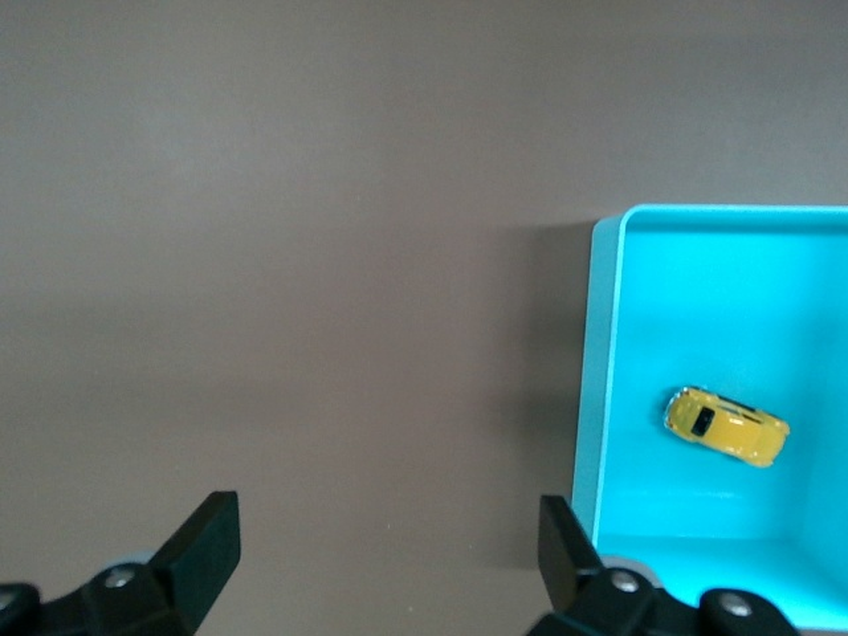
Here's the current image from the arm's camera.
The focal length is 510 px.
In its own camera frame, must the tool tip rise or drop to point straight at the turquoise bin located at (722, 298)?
Up.
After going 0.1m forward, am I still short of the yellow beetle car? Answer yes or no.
Yes.
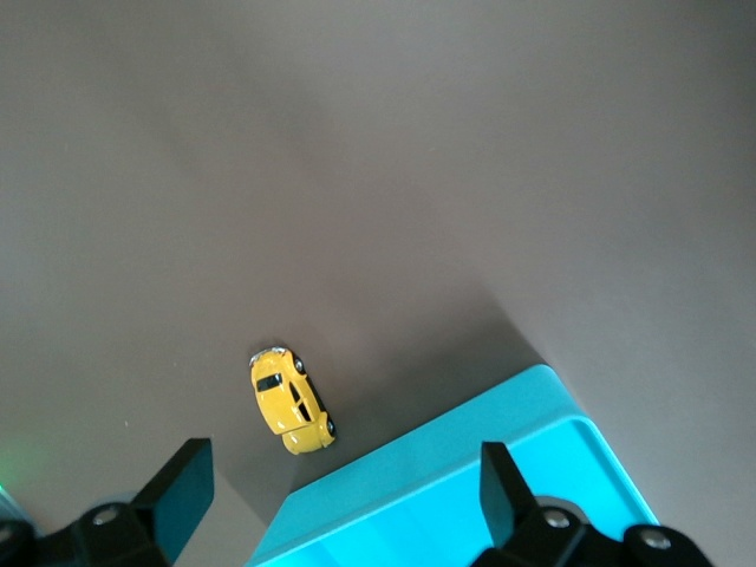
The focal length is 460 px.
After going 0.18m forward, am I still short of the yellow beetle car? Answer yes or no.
Yes.
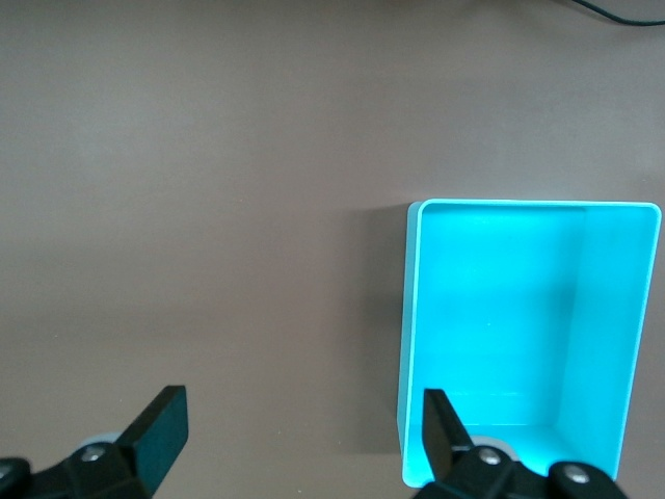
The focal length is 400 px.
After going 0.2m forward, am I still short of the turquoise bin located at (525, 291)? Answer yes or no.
Yes.
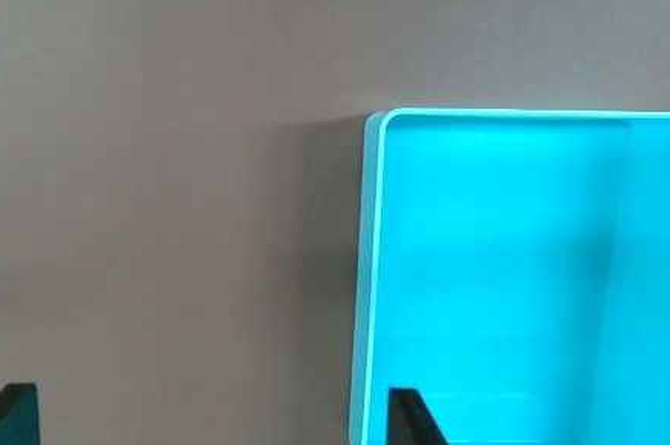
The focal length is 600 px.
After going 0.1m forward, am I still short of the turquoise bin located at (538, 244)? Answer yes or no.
Yes.
